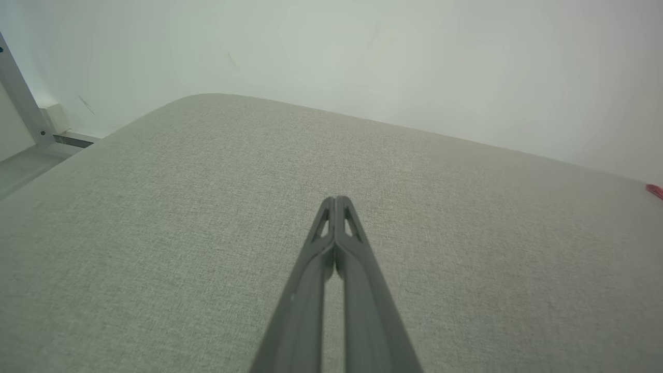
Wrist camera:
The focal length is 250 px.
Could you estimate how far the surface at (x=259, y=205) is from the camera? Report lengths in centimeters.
24.4 centimeters.
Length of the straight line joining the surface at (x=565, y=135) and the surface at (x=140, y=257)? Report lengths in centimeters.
Looks like 85.8 centimeters.
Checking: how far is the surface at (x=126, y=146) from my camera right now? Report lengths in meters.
It's roughly 0.302 meters from the lens.
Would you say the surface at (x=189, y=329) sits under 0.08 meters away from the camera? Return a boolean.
False
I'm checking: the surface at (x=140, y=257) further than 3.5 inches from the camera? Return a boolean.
True
